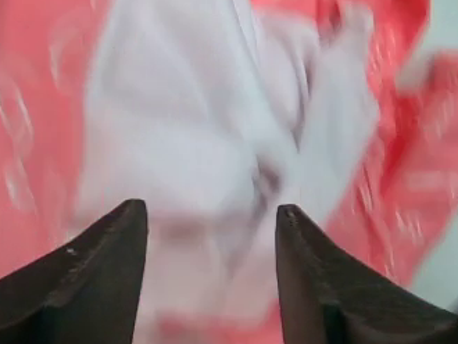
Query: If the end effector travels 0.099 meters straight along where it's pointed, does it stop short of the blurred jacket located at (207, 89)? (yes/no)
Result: Yes.
